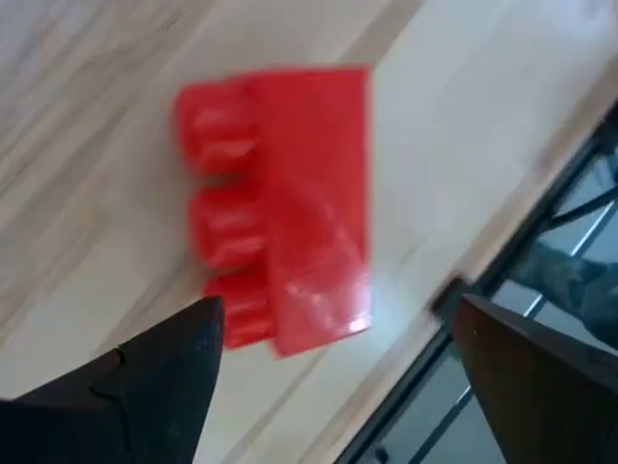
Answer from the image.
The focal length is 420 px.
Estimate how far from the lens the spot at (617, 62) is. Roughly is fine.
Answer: 228 mm
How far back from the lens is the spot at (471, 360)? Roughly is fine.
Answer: 95 mm
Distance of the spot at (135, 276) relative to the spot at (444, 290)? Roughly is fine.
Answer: 153 mm
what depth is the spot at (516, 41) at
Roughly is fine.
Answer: 192 mm
